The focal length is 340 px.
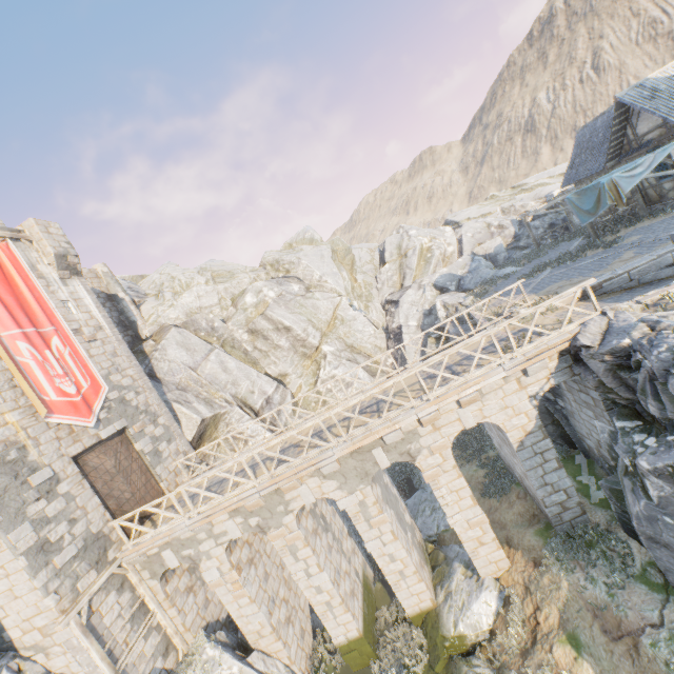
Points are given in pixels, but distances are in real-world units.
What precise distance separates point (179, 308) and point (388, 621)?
23760mm

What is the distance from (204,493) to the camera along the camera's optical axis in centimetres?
1176

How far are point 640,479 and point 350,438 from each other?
771 cm

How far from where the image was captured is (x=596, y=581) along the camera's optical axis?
31.6ft

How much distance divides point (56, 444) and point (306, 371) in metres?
16.7

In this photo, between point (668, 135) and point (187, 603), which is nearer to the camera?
point (187, 603)

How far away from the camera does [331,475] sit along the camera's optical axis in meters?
11.6

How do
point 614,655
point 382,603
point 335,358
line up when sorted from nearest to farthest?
point 614,655
point 382,603
point 335,358

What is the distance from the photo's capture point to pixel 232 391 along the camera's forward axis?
77.3 feet

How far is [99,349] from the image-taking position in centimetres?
1648

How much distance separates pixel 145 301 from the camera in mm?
26062

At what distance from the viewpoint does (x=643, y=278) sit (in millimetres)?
12508

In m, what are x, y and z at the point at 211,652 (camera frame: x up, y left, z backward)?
(-11.36, 4.53, -12.13)

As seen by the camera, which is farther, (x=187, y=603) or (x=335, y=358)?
(x=335, y=358)

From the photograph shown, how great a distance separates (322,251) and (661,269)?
1021 inches

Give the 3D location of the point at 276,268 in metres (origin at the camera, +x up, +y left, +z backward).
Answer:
(6.75, 5.92, -32.97)

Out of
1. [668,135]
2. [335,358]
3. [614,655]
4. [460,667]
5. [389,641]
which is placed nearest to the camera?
[614,655]

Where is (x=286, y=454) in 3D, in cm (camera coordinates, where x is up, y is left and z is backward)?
(-459, 196, -1318)

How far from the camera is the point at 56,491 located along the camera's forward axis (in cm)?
1173

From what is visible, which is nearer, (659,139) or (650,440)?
(650,440)

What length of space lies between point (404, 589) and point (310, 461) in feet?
19.6

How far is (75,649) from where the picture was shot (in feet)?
33.9

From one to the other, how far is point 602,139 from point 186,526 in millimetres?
30571
